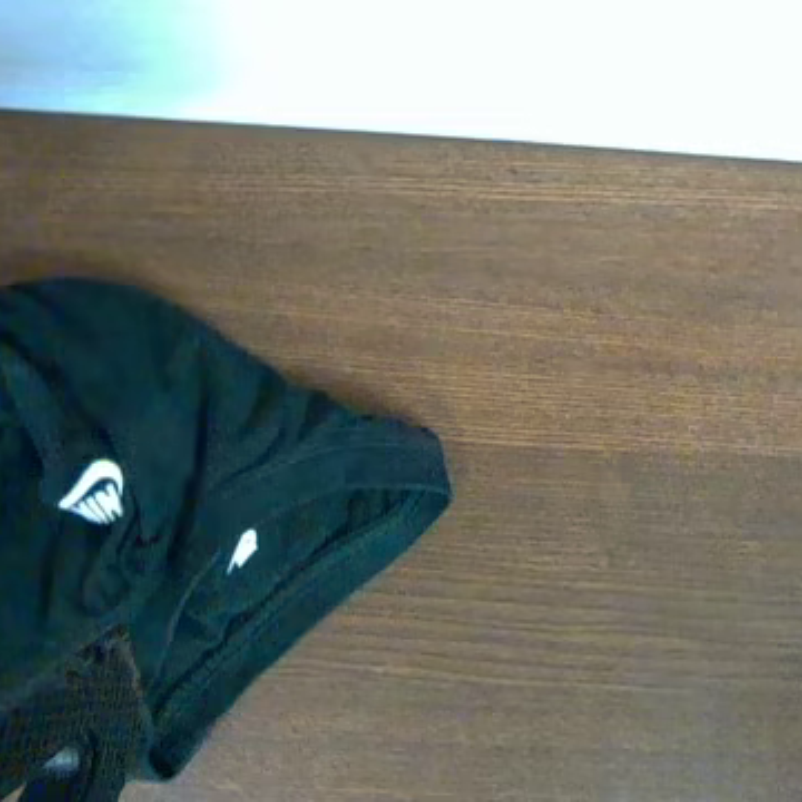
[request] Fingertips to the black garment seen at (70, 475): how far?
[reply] The separation between the fingertips and the black garment measures 25.2 cm.
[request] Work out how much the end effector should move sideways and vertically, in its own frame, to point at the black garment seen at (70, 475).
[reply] The alignment correction needed for the black garment seen at (70, 475) in gripper coordinates is 16.7 cm left and 7.9 cm down.
